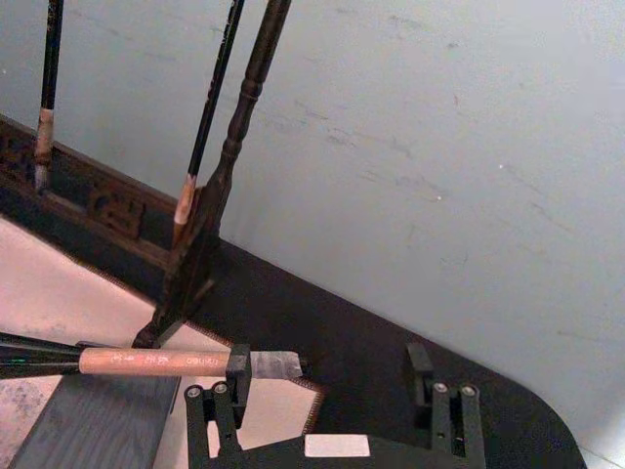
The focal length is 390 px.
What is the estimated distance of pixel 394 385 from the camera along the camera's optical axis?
0.356 metres

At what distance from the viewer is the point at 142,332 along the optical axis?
0.277 metres

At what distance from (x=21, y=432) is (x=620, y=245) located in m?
0.494

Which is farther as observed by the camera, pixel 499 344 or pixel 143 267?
pixel 499 344

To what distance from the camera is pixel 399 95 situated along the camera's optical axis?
1.213ft

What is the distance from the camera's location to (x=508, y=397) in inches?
15.71

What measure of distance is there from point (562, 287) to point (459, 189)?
0.486 ft

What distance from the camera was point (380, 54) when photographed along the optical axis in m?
0.361

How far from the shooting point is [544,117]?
34.4cm

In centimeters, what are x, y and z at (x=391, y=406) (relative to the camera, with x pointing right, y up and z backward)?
(7.0, -14.9, -33.3)

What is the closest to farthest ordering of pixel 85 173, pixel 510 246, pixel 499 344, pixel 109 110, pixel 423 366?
1. pixel 423 366
2. pixel 85 173
3. pixel 510 246
4. pixel 499 344
5. pixel 109 110

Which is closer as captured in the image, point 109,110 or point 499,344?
point 499,344

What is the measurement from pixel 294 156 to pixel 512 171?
0.219 metres

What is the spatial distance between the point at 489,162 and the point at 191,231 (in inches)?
11.11

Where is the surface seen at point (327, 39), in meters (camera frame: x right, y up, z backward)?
(0.017, 0.189, -0.369)

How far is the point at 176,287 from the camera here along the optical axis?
0.281m

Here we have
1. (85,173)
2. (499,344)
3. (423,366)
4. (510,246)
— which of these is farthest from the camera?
(499,344)

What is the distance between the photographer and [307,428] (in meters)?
0.279

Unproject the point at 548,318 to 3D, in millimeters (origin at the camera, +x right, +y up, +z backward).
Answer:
(253, -89, -406)

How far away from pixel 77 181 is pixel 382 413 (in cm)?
31.5

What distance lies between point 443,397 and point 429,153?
292mm

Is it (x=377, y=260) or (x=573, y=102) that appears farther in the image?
(x=377, y=260)

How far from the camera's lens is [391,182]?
401mm
